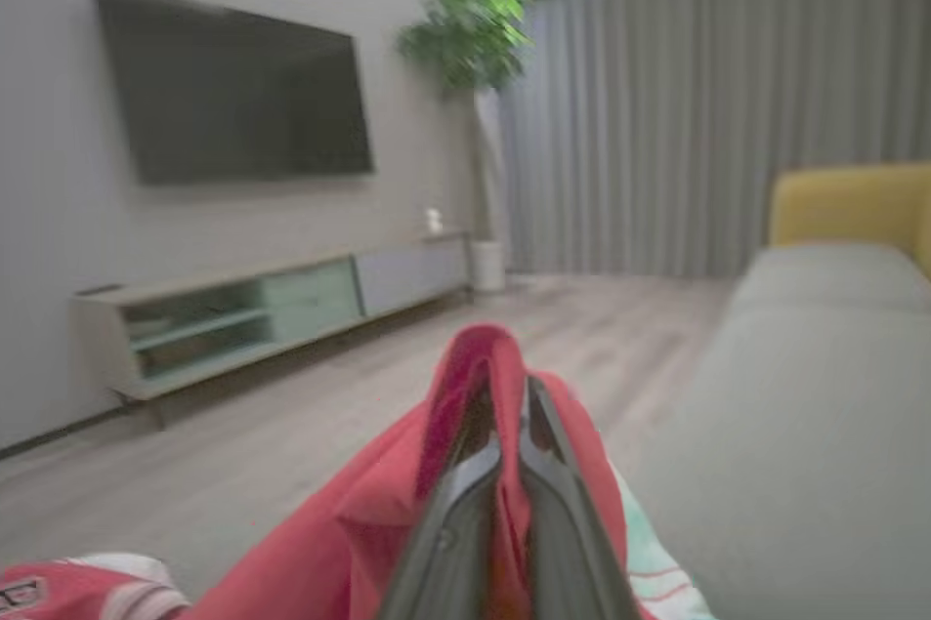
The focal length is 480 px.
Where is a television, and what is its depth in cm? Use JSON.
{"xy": [237, 91], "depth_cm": 208.5}
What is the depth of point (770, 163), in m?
3.014
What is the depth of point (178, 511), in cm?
127.6
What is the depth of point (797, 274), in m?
1.602
